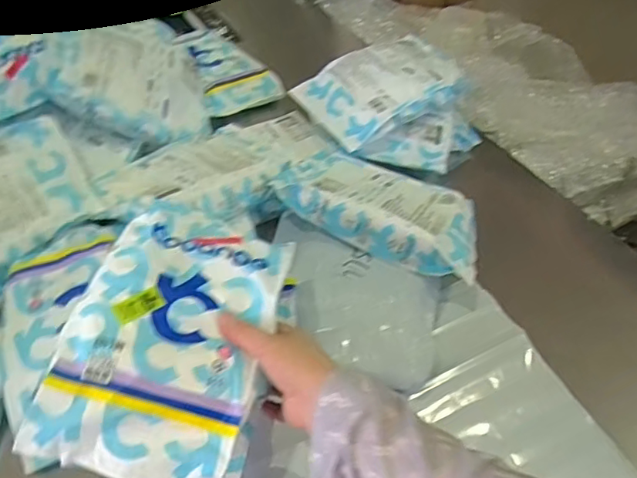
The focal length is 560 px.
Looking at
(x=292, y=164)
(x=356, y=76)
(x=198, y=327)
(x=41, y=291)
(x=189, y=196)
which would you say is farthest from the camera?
(x=356, y=76)

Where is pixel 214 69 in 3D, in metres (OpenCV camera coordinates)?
(-0.192, -0.315, 1.028)

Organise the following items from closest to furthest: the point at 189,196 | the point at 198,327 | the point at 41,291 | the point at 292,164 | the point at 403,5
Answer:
the point at 198,327 < the point at 41,291 < the point at 189,196 < the point at 292,164 < the point at 403,5

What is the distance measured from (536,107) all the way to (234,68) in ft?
4.085

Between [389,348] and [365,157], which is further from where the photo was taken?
[365,157]

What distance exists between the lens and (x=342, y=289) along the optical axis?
2.164 ft

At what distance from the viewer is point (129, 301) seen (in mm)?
494

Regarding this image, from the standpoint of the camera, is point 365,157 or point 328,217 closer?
point 328,217

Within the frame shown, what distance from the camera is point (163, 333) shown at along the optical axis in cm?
48.5

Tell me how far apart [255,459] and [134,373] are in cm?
17.2

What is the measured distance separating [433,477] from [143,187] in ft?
1.737

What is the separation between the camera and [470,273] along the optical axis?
68.5 cm

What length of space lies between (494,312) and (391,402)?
356mm

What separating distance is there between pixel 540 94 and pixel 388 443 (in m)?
1.808

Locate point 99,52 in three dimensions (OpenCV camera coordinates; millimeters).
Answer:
(-322, -273, 814)

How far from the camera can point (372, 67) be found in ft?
2.929

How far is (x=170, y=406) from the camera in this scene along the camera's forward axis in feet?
1.501

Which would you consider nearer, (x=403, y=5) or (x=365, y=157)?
(x=365, y=157)

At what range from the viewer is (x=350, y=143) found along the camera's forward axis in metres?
0.855

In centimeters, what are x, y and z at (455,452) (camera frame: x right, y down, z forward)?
(9.4, 14.7, 38.1)

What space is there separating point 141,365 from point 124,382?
0.061ft

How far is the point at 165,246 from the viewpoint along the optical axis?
0.547 meters

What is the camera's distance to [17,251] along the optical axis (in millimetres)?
652
